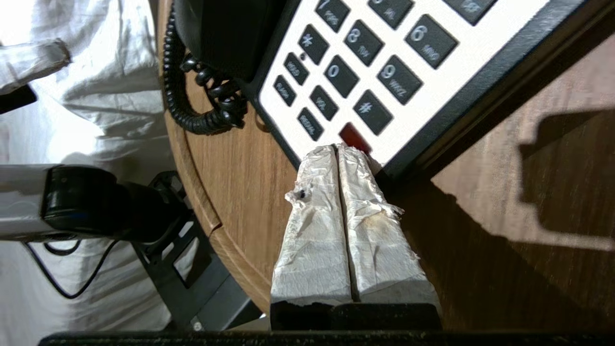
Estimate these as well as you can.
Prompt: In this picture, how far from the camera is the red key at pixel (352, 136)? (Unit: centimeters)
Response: 12.1 cm

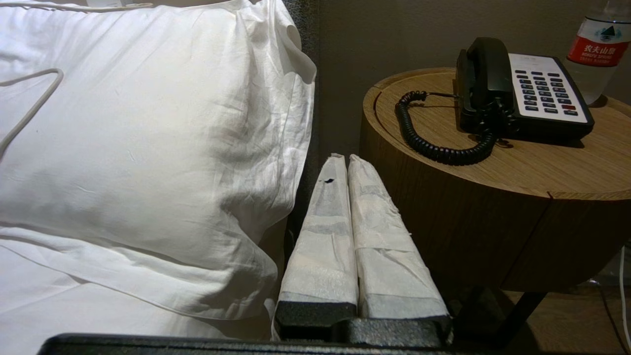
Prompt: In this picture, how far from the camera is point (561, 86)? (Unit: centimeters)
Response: 46.6 cm

